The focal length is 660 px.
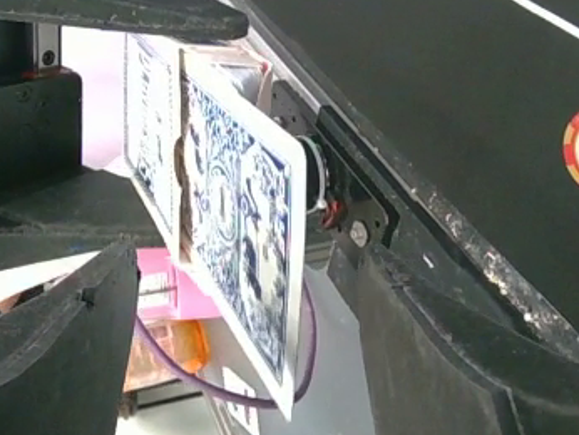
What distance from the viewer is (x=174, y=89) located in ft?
0.589

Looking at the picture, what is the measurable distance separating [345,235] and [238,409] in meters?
0.410

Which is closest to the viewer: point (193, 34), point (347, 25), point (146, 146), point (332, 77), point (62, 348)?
point (62, 348)

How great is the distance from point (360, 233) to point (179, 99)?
0.339m

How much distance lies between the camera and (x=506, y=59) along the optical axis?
1.156 ft

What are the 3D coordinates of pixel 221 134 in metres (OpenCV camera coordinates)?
(-0.017, -0.020, 0.159)

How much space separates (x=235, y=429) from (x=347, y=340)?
0.386m

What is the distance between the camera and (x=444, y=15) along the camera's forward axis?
388 mm

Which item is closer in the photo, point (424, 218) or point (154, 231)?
point (154, 231)

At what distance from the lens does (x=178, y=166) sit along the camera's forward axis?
18.9 centimetres

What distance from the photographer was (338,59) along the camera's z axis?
1.646 ft

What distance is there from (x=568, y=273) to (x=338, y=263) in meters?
0.236

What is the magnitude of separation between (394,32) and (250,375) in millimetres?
486

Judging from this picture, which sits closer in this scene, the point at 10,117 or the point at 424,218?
the point at 10,117

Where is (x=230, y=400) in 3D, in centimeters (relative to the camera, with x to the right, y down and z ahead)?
(-4.2, 12.8, 47.1)

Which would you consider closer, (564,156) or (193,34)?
(193,34)

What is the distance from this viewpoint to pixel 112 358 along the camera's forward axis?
119 millimetres

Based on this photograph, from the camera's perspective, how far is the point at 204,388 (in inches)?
18.00

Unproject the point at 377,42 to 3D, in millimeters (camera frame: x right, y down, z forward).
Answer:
(61, -122, 453)

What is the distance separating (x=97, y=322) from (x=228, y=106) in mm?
65

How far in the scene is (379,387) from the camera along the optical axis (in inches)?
4.87

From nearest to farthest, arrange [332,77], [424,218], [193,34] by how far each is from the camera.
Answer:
[193,34] < [424,218] < [332,77]

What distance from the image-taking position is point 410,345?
0.098 metres
